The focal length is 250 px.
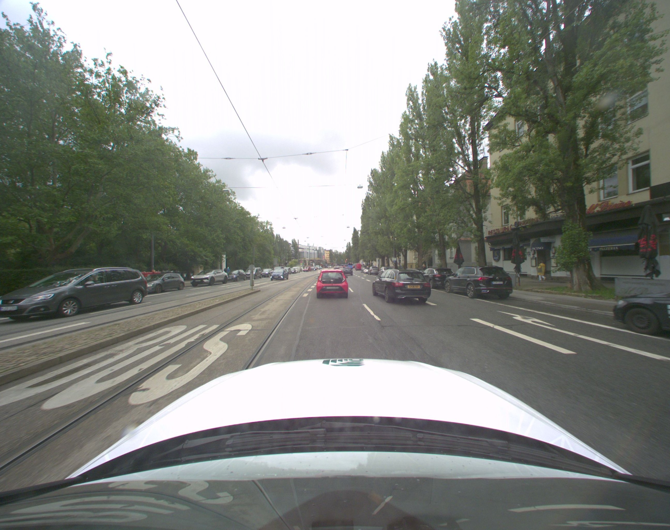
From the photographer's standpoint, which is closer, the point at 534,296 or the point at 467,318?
the point at 467,318

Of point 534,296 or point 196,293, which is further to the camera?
point 196,293

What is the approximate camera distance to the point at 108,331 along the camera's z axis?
5.70 meters

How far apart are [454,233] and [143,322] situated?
67.4 feet

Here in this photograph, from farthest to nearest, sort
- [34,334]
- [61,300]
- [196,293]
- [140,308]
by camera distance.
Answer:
1. [196,293]
2. [140,308]
3. [61,300]
4. [34,334]

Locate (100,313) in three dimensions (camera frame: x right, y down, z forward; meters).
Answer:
(-8.62, 1.79, 9.04)

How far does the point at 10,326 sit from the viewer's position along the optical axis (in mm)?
7396

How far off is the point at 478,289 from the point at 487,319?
526 centimetres

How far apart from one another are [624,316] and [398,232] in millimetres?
34561

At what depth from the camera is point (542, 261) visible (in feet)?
66.4

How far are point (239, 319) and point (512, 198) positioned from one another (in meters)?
16.3

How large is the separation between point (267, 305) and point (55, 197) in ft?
54.7

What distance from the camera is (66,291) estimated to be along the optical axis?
878cm

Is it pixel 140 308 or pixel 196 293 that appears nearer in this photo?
pixel 140 308

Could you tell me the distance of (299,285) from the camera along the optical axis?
21676mm

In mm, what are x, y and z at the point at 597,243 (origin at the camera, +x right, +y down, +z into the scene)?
(16493, -1253, 16048)

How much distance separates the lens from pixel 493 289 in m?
11.7

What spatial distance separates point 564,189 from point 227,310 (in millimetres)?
16664

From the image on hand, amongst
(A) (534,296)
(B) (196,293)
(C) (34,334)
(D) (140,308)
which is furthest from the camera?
(B) (196,293)

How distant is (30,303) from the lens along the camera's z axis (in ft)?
26.1

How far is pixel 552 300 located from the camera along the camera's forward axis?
35.8 feet

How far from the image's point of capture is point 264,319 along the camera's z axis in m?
7.44

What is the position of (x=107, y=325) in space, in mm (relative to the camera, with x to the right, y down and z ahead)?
(-6597, 1734, 7123)
